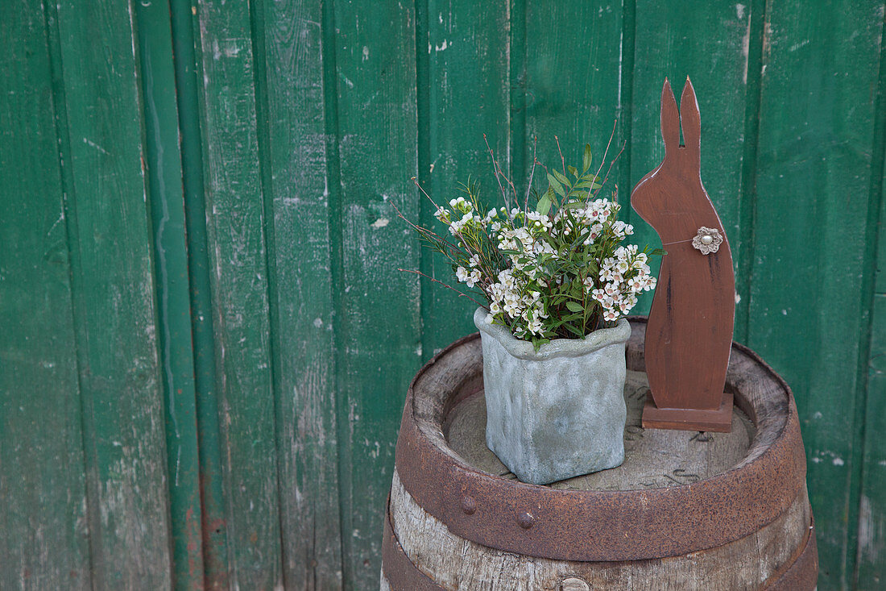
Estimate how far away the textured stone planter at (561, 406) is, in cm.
118.4
